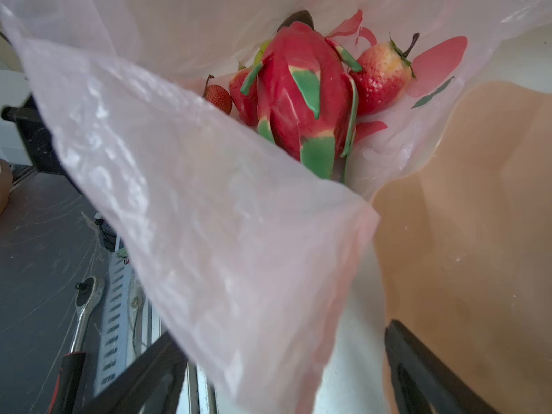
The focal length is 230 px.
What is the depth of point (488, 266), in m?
0.151
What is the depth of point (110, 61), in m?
0.060
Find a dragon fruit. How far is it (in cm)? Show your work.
Pixel: (305, 85)
Opposite edges: (260, 61), (354, 129)
Span in the image = √((354 − 260)² + (129 − 61)²) = 116 px
Real span ≈ 10.1 cm
Distance from the camera = focal length × real span ÷ span in the image = 230 × 10.1 ÷ 116 = 20.0 cm
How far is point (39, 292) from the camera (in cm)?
33.0
